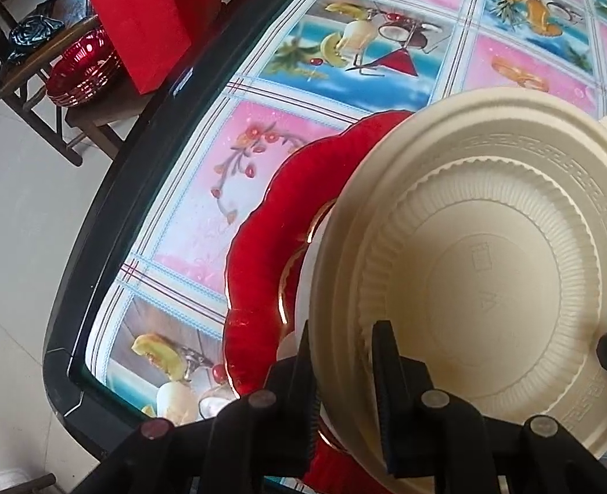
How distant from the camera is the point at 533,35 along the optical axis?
0.243 meters

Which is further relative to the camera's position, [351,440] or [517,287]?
[517,287]

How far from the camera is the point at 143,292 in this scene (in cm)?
20.8

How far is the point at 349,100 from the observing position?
233mm

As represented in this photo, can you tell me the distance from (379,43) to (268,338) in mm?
233

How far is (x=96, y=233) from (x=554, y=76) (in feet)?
1.267

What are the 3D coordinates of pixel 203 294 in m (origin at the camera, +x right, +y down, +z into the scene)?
(-0.060, 0.028, 0.206)

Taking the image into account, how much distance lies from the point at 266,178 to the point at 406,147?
0.441ft

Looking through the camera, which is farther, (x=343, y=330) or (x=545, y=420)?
(x=343, y=330)

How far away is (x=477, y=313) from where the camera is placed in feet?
0.432

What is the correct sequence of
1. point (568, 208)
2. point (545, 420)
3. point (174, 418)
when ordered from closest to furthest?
point (545, 420) < point (568, 208) < point (174, 418)

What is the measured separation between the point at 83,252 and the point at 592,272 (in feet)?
0.976

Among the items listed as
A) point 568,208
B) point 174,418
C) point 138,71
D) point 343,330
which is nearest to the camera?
point 343,330

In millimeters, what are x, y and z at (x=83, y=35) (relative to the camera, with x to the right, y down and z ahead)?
(-522, -467, 596)

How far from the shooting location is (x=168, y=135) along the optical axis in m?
0.236

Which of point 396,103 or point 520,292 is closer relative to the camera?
point 520,292

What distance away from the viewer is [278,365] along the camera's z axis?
0.096 metres

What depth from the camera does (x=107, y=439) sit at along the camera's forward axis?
0.178 m

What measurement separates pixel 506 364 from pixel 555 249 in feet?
0.180

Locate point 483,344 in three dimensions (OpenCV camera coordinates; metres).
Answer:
(0.073, 0.041, 0.131)

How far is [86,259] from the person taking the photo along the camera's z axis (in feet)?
0.704

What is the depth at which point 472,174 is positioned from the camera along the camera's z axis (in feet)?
0.403

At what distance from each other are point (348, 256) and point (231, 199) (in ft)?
0.459
